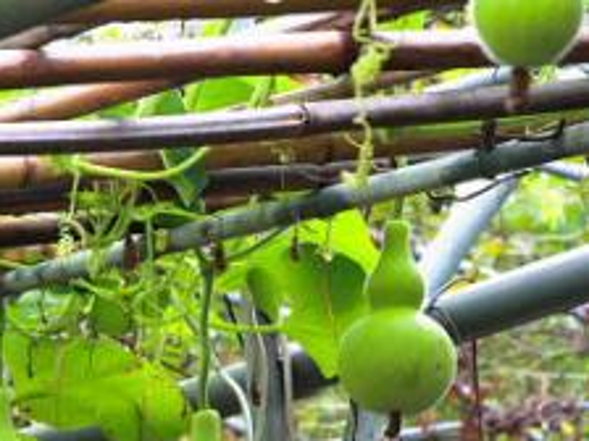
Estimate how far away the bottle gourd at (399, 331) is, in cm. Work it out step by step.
Opposite edges: (385, 226), (449, 390)
Actual size ≈ 13.2 cm
Apparent size = sqrt((449 - 385)^2 + (390 - 226)^2) = 176 px
Focal length ≈ 3260 px
Distance from the camera = focal length * actual size / apparent size = 3260 * 13.2 / 176 = 244.5 cm
